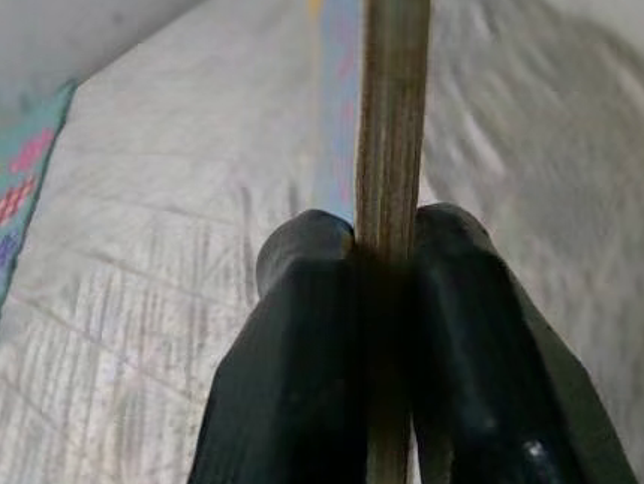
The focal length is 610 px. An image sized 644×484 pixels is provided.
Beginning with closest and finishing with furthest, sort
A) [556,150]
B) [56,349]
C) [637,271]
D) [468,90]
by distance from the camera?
[637,271] → [556,150] → [468,90] → [56,349]

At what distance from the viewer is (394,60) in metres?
0.073

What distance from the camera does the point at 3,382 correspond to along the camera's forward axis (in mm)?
809

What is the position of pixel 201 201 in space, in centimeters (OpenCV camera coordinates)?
(-15.7, -5.3, 79.5)

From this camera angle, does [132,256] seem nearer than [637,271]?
No

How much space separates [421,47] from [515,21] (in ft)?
2.201

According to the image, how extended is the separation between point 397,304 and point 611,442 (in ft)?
0.097

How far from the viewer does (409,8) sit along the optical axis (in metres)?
0.072

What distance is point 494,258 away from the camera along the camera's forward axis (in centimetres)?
7.3

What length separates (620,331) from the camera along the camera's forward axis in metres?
0.411

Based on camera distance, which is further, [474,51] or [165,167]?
[165,167]

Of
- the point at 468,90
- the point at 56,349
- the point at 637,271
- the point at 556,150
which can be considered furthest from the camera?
the point at 56,349

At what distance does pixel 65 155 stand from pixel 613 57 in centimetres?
98.8

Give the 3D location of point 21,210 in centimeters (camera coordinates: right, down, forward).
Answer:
(-54.9, -5.8, 111.9)

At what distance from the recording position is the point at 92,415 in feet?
2.178

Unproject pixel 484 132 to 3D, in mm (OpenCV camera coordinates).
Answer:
(161, -108, 593)

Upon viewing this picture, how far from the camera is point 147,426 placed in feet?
1.989

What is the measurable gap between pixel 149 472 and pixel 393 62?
57.2cm

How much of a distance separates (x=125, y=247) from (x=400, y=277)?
803 mm

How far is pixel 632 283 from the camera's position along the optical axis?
42.6 centimetres

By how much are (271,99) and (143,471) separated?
1.670 feet

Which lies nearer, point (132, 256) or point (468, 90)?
point (468, 90)

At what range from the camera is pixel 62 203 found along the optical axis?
1.051 m
